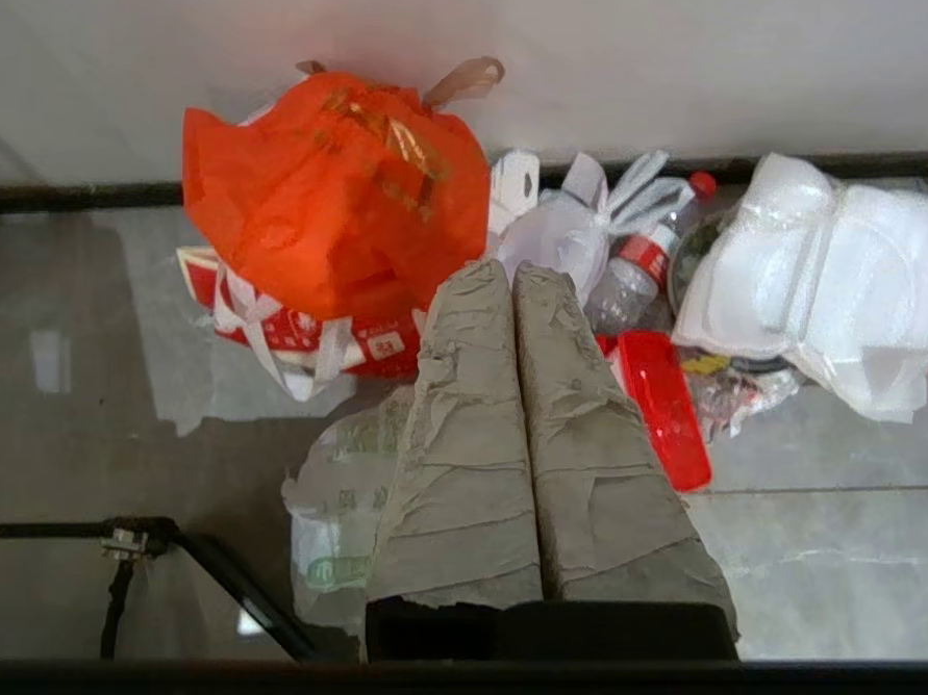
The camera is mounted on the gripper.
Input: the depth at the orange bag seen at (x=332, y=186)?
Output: 50.0cm.
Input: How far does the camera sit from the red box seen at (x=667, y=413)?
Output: 67.6cm.
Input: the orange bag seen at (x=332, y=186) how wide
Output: 23.9cm.
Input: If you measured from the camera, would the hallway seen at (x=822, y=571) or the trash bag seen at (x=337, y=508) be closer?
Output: The trash bag.
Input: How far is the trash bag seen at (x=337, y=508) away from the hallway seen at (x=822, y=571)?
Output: 50.1cm.
